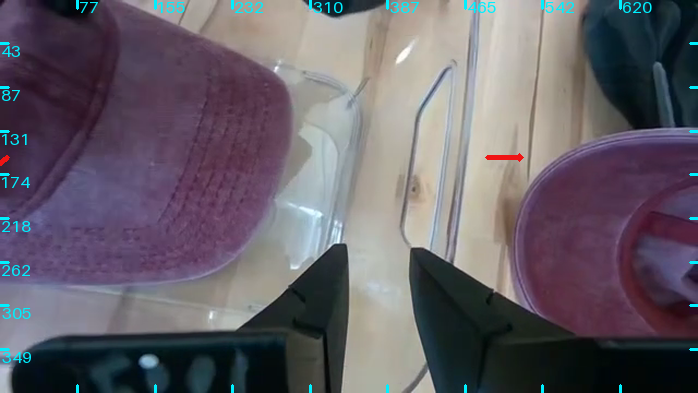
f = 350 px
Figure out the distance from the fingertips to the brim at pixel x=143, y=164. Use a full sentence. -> From the end effector fingertips to the brim at pixel x=143, y=164 it is 0.104 m.
